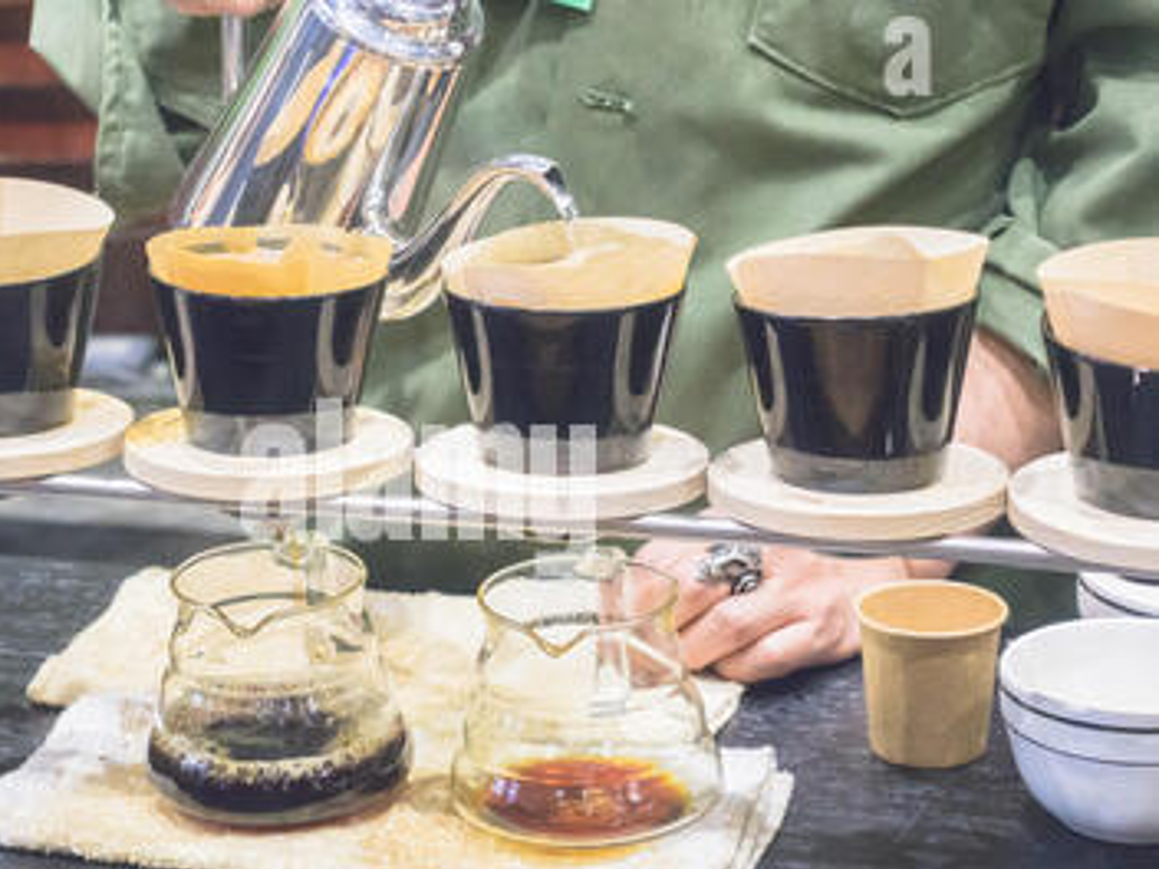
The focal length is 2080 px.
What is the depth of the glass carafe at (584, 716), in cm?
128.8
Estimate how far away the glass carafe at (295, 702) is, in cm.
130.4
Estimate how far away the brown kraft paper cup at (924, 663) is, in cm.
138.5
